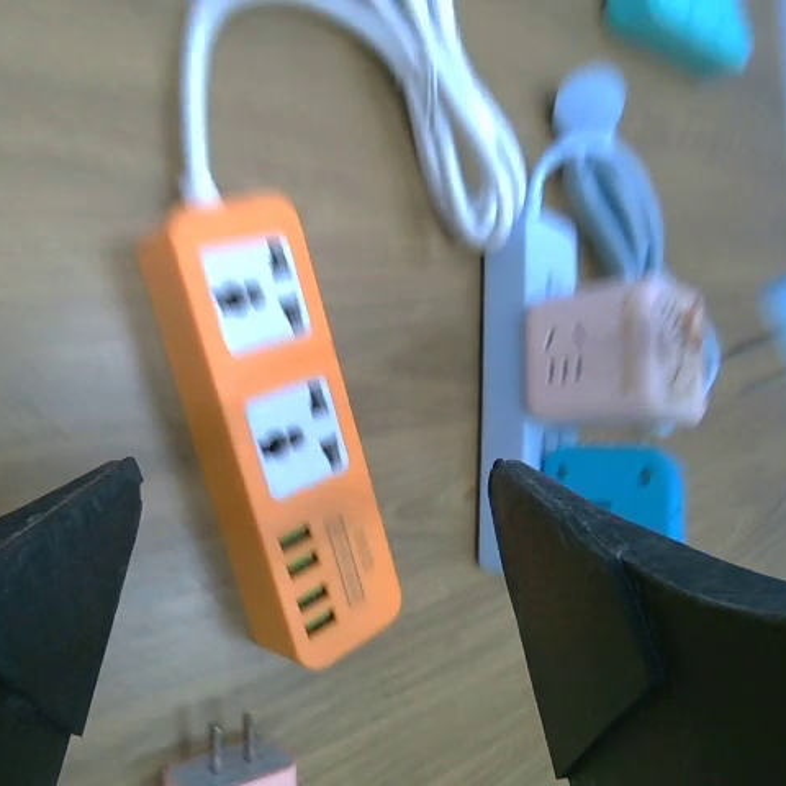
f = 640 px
**Question:** Is it false that the blue plug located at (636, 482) sits left of the photo's centre?
**Answer:** yes

**Question:** Would a rightward swipe starting at the orange power strip, as seen by the camera, head toward the blue plug?
**Answer:** yes

**Question:** Swinging the camera to the left, is the orange power strip lost from view later or earlier than the middle of the current shot?
**Answer:** later

